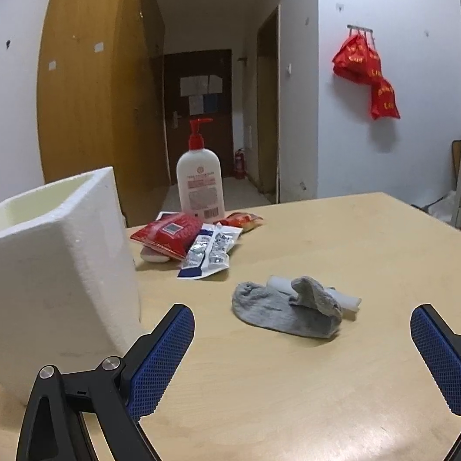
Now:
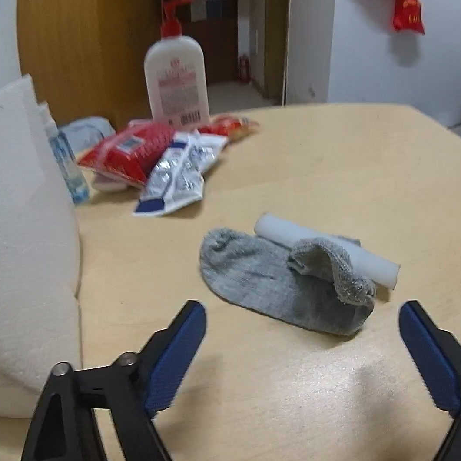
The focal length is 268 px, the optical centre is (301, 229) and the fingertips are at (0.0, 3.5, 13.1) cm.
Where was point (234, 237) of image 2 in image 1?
[255, 287]
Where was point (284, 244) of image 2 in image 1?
[286, 292]
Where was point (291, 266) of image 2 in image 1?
[291, 303]
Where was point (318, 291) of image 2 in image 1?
[308, 315]
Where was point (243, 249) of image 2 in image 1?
[261, 294]
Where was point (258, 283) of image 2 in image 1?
[271, 313]
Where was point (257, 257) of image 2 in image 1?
[270, 298]
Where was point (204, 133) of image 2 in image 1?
[224, 225]
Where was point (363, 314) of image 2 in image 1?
[336, 324]
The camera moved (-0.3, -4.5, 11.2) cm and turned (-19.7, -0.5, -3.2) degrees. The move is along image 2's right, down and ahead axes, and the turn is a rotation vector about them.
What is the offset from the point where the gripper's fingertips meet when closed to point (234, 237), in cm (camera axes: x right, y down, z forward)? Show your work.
Match in image 1: (255, 287)
Lens distortion: small
Without the rotation = (255, 287) rotated by (19.7, 0.5, 3.2) degrees = (257, 191)
Parallax in y = 191 - 237 = -46 px
Pixels from centre = 191 - 229 = -38 px
Depth = (focal length * move down - pixels from centre * move ahead) / parallax = (268 * (-4.5) - (-38) * 11.2) / (-46) = (-1206 - (-425.6)) / (-46) = -780.4 / (-46) = 17.0 cm
Right of the camera = (x - centre x) * depth / focal length = (234 - 301) * 17.0 / 268 = -4.2 cm
Down from the camera = (y - centre y) * depth / focal length = (237 - 229) * 17.0 / 268 = 0.5 cm
Offset = (right, down, depth) - fingertips = (-4.2, 0.5, 17.0) - (0.0, 3.5, 13.1) = (-4.2, -3.0, 3.9) cm
Between the fingers? no
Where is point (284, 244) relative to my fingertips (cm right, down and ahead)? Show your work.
Match in image 1: (286, 292)
Lens distortion: small
Without the rotation = (286, 292) rotated by (19.7, 0.5, 3.2) degrees = (288, 198)
Parallax in y = 198 - 244 = -46 px
Pixels from centre = 198 - 229 = -31 px
Depth = (focal length * move down - pixels from centre * move ahead) / parallax = (268 * (-4.5) - (-31) * 11.2) / (-46) = (-1206 - (-347.2)) / (-46) = -858.8 / (-46) = 18.7 cm
Right of the camera = (x - centre x) * depth / focal length = (284 - 301) * 18.7 / 268 = -1.2 cm
Down from the camera = (y - centre y) * depth / focal length = (244 - 229) * 18.7 / 268 = 1.0 cm
Offset = (right, down, depth) - fingertips = (-1.2, 1.0, 18.7) - (0.0, 3.5, 13.1) = (-1.2, -2.5, 5.6) cm
Between the fingers? no
